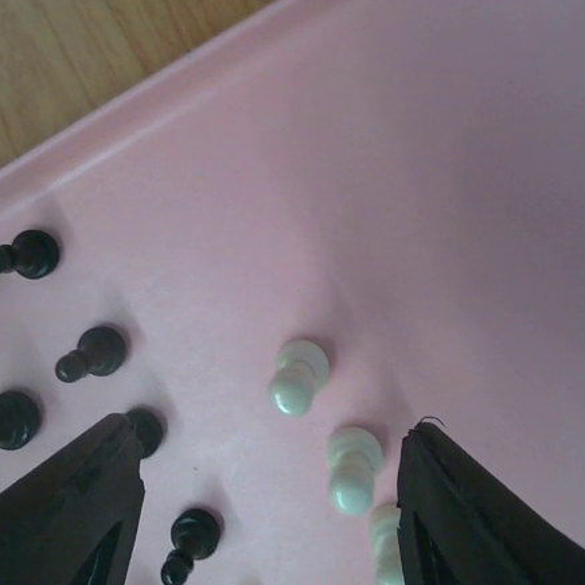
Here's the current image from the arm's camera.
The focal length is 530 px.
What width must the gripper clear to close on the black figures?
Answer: 1.4 cm.
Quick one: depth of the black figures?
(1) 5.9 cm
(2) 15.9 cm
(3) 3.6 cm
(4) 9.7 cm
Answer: (2) 15.9 cm
